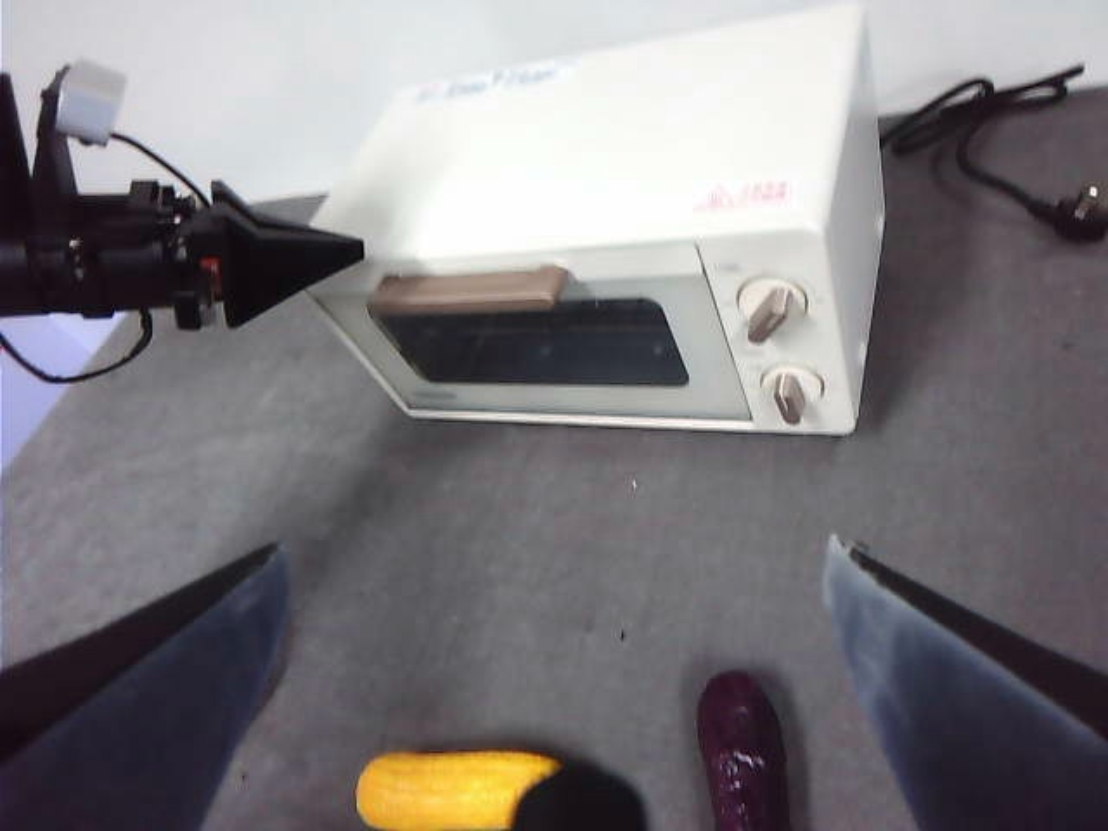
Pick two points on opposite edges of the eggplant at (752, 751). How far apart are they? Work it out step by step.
True size ≈ 4.2 cm
Endpoints: (701, 757), (782, 748)
Size in the image = √((782 − 701)² + (757 − 748)²) = 81 px
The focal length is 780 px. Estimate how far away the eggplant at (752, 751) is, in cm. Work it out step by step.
Depth = focal length × true size ÷ size in the image = 780 × 4.2 ÷ 81 = 40.4 cm
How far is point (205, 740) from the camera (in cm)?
10.2
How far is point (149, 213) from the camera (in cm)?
41.9
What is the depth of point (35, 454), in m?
0.874
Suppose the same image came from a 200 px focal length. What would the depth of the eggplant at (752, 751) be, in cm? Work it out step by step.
Depth = focal length × true size ÷ size in the image = 200 × 4.2 ÷ 81 = 10.4 cm
